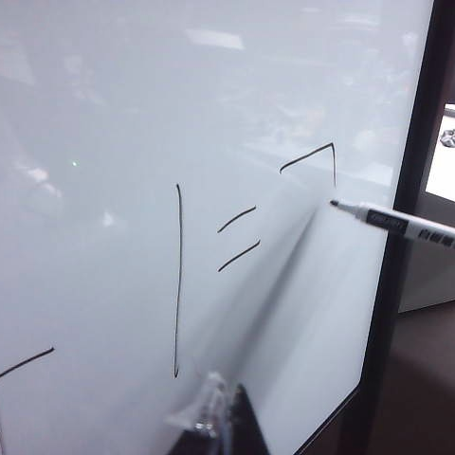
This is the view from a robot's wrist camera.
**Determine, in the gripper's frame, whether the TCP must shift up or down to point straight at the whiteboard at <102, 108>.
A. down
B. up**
B.

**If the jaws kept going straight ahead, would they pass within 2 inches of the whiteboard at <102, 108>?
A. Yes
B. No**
B.

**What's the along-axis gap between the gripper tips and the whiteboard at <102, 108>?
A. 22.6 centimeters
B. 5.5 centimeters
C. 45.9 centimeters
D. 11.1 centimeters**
D.

